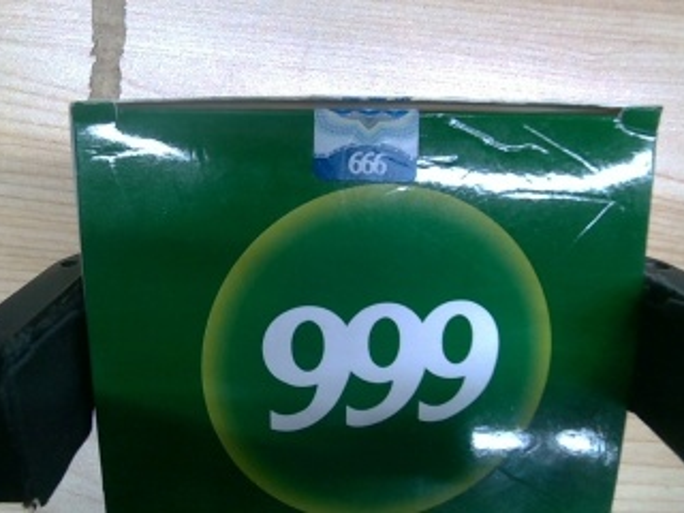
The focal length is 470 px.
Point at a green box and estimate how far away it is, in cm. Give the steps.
Pixel: (364, 259)
Endpoints: (88, 306), (633, 306)
Size in the image = 633 - 88 = 545 px
Real size ≈ 7.5 cm
Depth = focal length × real size / size in the image = 470 × 7.5 / 545 = 6.5 cm
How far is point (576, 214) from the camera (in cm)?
6.2
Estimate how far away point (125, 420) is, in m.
0.064
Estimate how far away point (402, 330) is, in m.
0.063
